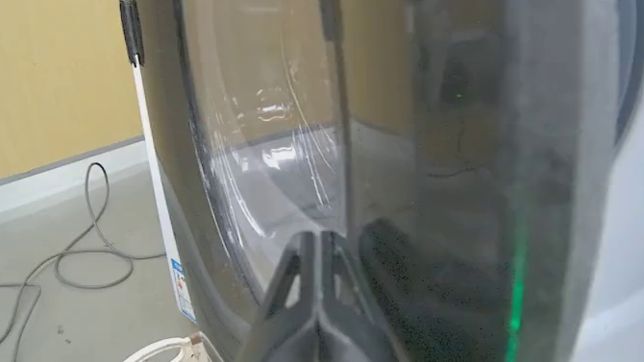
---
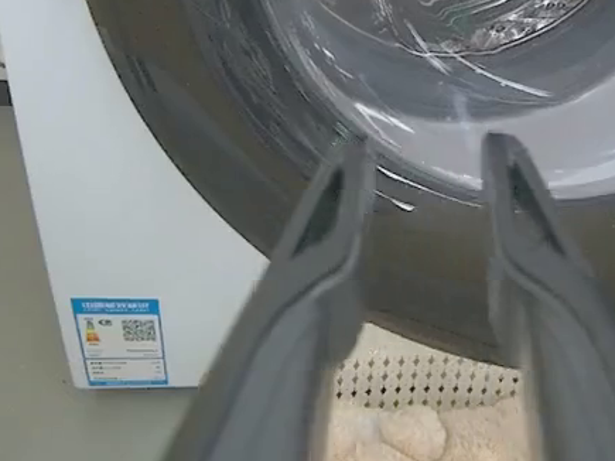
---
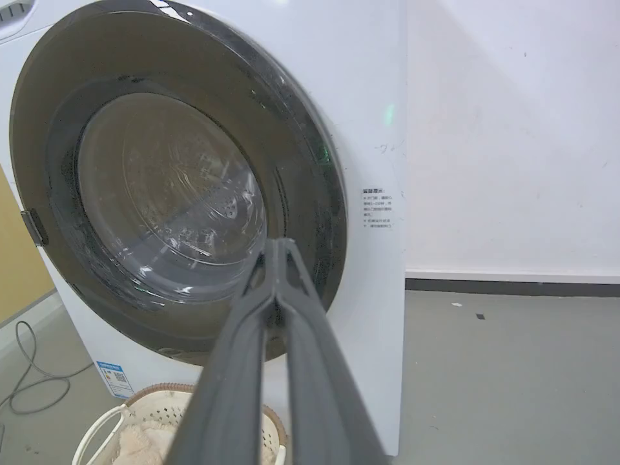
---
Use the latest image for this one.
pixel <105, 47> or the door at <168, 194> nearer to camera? pixel <105, 47>
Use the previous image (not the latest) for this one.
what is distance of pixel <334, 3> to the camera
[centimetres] 47.7 centimeters
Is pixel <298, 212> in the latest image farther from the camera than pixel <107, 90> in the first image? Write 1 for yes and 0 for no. 0
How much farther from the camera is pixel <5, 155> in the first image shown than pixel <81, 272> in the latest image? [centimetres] 51.7 centimeters
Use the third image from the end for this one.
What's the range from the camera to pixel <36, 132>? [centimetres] 101.0 centimeters
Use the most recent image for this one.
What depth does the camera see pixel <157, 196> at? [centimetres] 46.3 centimeters
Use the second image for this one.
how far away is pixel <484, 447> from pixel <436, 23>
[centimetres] 32.1 centimeters
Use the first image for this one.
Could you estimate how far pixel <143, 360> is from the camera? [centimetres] 48.9 centimeters
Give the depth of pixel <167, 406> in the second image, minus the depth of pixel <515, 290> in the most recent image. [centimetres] -19.7 centimeters
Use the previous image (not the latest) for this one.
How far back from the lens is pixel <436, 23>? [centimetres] 49.1 centimeters
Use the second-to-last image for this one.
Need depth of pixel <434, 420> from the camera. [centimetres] 54.4 centimeters
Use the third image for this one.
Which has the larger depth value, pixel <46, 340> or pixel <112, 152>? pixel <46, 340>
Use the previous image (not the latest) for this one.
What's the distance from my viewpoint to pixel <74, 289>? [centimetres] 61.4 centimeters
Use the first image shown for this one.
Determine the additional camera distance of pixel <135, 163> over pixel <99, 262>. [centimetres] 33.9 centimeters
